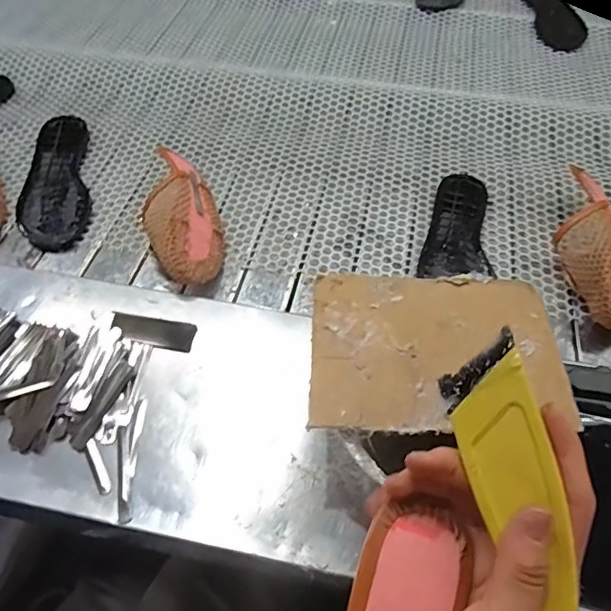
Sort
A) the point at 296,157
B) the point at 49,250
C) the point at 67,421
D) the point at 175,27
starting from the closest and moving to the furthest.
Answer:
the point at 67,421
the point at 49,250
the point at 296,157
the point at 175,27

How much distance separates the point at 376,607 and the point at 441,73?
2.692ft

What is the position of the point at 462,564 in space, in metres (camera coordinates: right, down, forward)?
(0.084, 0.138, 0.267)

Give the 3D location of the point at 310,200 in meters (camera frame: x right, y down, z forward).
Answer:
(0.007, -0.144, 0.687)

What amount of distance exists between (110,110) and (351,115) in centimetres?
38.8

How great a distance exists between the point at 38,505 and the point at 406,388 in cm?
33.1

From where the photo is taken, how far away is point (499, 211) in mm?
668

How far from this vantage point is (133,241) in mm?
657

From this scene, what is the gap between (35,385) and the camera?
1.634ft

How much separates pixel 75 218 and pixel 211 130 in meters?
0.251

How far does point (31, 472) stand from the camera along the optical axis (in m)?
0.460

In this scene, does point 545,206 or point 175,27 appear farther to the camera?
point 175,27

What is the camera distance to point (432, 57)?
34.06 inches

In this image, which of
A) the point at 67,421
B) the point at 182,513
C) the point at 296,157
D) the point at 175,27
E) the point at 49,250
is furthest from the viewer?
the point at 175,27

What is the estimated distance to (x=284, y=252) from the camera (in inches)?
25.28

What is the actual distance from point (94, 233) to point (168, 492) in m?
0.373

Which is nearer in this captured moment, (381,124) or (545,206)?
(545,206)

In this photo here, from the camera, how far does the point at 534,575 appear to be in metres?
0.218

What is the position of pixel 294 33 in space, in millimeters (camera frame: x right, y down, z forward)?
(-21, -504, 922)

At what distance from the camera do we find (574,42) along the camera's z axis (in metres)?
0.877

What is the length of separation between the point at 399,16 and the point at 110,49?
535 millimetres

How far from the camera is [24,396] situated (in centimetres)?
49.4

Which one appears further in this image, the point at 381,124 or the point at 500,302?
the point at 381,124
